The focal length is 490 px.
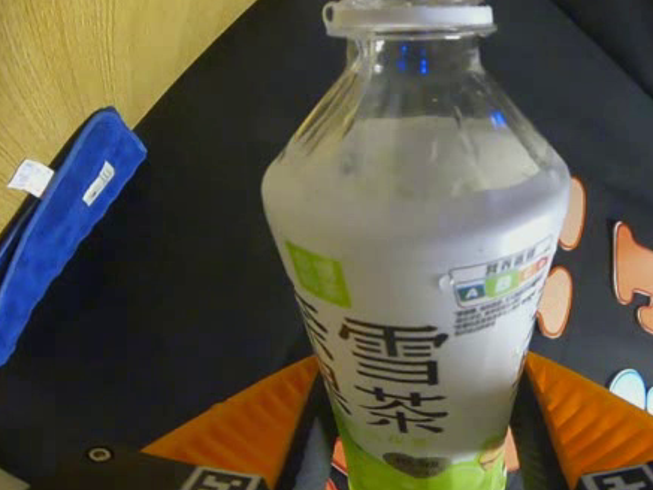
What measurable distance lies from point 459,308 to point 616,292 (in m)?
0.938

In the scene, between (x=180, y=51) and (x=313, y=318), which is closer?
(x=313, y=318)

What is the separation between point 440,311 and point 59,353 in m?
0.558

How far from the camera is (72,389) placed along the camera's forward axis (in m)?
0.490

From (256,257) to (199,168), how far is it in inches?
5.71

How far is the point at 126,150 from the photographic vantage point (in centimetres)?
52.6

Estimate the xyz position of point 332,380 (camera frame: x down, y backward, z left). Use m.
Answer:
(0.035, -0.106, 0.000)

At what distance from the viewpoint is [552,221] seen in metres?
0.071

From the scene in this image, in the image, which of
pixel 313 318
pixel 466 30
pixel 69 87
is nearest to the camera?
pixel 466 30

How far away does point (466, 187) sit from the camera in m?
0.068

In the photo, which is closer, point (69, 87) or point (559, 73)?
point (69, 87)

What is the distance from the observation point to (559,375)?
0.115 m

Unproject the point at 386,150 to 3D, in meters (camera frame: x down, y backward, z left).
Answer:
(-0.016, -0.071, -0.009)

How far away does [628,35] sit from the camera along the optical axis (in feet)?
2.528

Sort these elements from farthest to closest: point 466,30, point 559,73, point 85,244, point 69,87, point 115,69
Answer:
point 559,73 → point 85,244 → point 115,69 → point 69,87 → point 466,30

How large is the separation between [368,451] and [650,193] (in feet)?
3.626

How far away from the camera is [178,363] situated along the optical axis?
1.748ft

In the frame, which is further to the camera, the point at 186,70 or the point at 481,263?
the point at 186,70

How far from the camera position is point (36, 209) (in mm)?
421

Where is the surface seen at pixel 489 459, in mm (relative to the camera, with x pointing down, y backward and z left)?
(72, -119, -41)

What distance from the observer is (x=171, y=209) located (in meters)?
0.568

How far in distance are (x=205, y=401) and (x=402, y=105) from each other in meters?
0.541

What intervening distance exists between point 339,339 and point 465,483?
0.257ft
